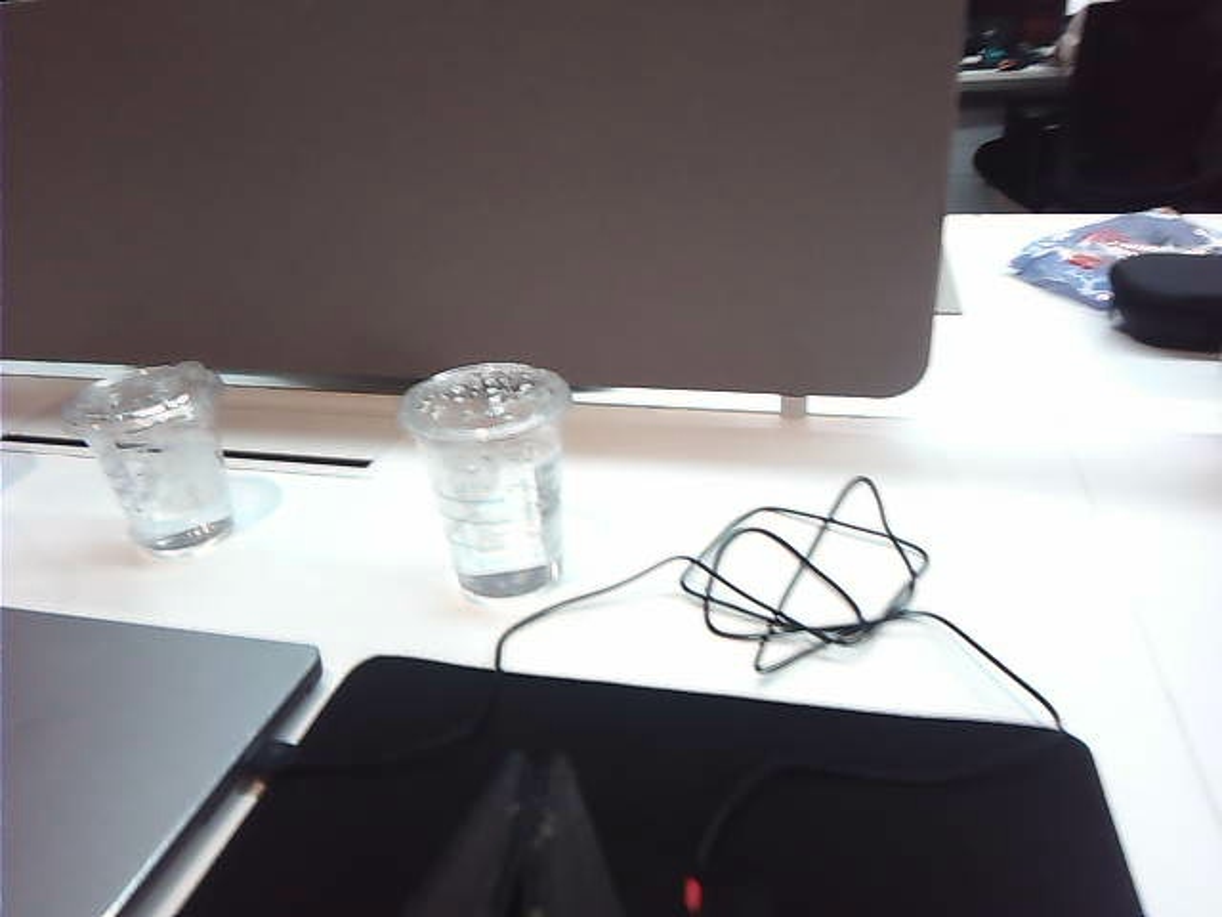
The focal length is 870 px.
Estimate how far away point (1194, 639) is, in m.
0.45
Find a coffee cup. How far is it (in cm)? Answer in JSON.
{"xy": [491, 478], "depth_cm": 46.3}
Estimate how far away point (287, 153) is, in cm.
70.3
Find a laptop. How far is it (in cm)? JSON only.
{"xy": [115, 746], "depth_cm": 40.7}
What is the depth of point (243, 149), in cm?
71.1
